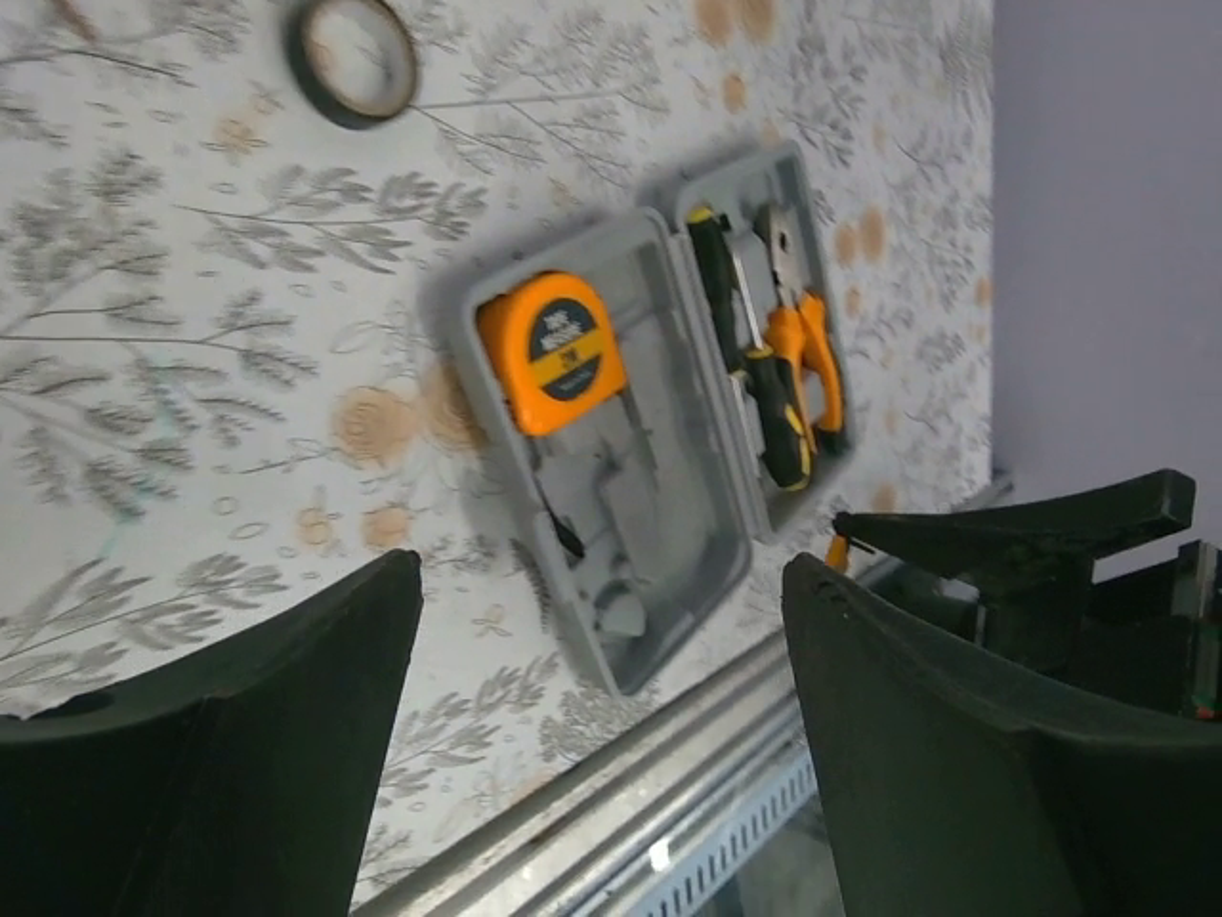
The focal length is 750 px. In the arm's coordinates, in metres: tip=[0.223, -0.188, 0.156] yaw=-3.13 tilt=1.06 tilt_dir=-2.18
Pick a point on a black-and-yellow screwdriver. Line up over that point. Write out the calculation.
Black-and-yellow screwdriver: pixel (770, 381)
Where the gripper would land: (292, 496)
Gap right in the picture ~ 0.246 m
Gap up in the picture ~ 0.043 m
Picture right, in the arm's axes = (cos(yaw), sin(yaw)) = (cos(-3.13), sin(-3.13)) = (-1.000, -0.012)
Picture up, in the arm's axes = (-sin(yaw), cos(yaw)) = (0.012, -1.000)
Move = gap right * picture right + gap up * picture up = 0.246 * (-1.000, -0.012) + 0.043 * (0.012, -1.000) = (-0.245, -0.046) m
Target = tip + move = (0.223, -0.188) + (-0.245, -0.046) = (-0.022, -0.234) m
Length of the move = sqrt((-0.245)**2 + (-0.046)**2) = 0.249 m
Lined up before moving (within 0.02 m)? 0.249 >= 0.02, so no
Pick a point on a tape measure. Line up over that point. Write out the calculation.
Tape measure: pixel (548, 339)
Where the gripper would land: (292, 496)
Gap right in the picture ~ 0.089 m
Gap up in the picture ~ 0.056 m
Picture right, in the arm's axes = (cos(yaw), sin(yaw)) = (cos(-3.13), sin(-3.13)) = (-1.000, -0.012)
Picture up, in the arm's axes = (-sin(yaw), cos(yaw)) = (0.012, -1.000)
Move = gap right * picture right + gap up * picture up = 0.089 * (-1.000, -0.012) + 0.056 * (0.012, -1.000) = (-0.088, -0.057) m
Target = tip + move = (0.223, -0.188) + (-0.088, -0.057) = (0.135, -0.245) m
Length of the move = sqrt((-0.088)**2 + (-0.057)**2) = 0.105 m
Lined up before moving (within 0.02 m)? 0.105 >= 0.02, so no
